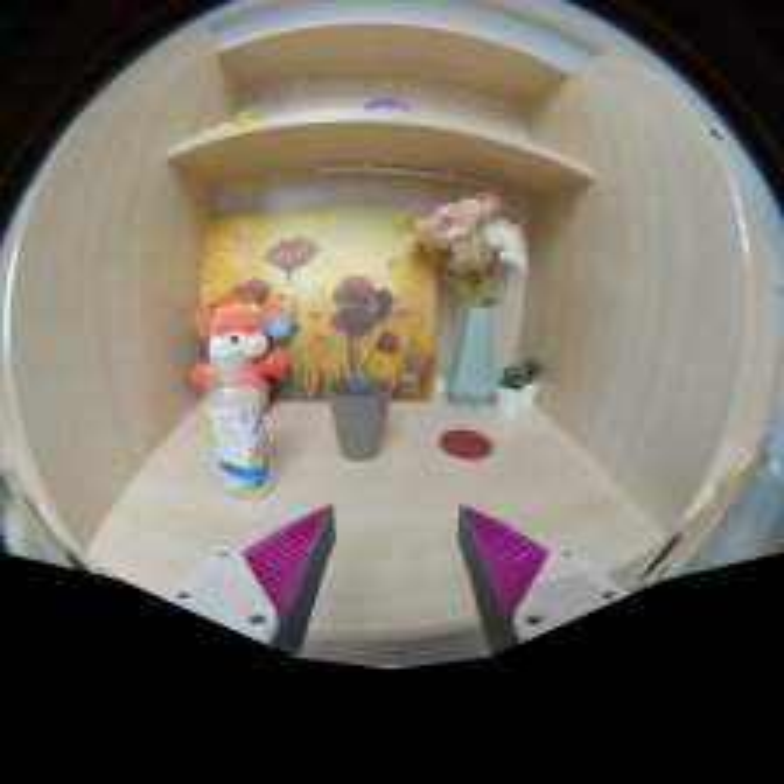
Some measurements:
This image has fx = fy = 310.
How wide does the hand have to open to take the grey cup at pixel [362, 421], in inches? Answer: A grasp on the grey cup at pixel [362, 421] requires a jaw opening of about 2.7 inches.
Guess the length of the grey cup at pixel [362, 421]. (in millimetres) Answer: Based on the photo, the length of the grey cup at pixel [362, 421] is estimated at 125 millimetres.
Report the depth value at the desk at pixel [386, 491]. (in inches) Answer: The desk at pixel [386, 491] has a depth from the camera of 14.6 inches.
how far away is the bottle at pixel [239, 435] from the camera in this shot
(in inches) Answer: From the lens, the bottle at pixel [239, 435] is about 11.7 inches away.
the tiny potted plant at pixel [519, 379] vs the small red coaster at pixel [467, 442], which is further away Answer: In terms of distance to the camera, between the tiny potted plant at pixel [519, 379] and the small red coaster at pixel [467, 442] the larger belongs to the tiny potted plant.
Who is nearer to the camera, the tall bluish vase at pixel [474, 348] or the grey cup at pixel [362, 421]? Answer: Measured from the camera, the closer of the tall bluish vase at pixel [474, 348] and the grey cup at pixel [362, 421] is the grey cup.
